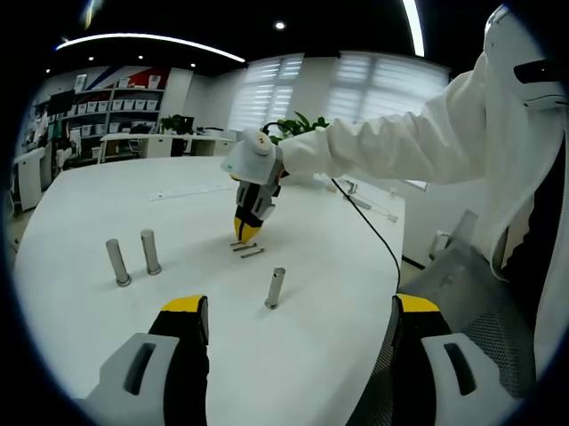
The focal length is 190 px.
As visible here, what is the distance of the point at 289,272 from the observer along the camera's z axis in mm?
307

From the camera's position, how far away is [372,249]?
1.529 ft

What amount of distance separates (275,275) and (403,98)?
8.748ft

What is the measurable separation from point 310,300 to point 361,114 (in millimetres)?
2584

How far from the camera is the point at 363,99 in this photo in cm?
211.0

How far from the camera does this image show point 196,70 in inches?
138.52

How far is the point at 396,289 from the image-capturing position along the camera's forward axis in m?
0.324

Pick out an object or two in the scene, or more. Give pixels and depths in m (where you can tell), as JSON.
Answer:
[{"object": "grey chair", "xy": [462, 267]}, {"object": "white sleeve", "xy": [400, 134], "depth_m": 0.236}]

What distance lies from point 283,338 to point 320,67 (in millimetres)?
3355

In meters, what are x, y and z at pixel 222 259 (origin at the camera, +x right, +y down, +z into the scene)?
(-0.122, 0.071, 0.289)

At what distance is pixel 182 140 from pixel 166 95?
2.076 metres

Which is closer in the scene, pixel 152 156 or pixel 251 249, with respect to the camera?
pixel 251 249

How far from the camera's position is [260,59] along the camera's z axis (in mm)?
2990

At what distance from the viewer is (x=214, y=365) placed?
130 millimetres

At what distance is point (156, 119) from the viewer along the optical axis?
10.874 ft

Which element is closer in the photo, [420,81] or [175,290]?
[175,290]

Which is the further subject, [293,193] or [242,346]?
[293,193]

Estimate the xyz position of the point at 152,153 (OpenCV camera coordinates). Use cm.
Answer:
(-207.0, -90.0, 200.7)
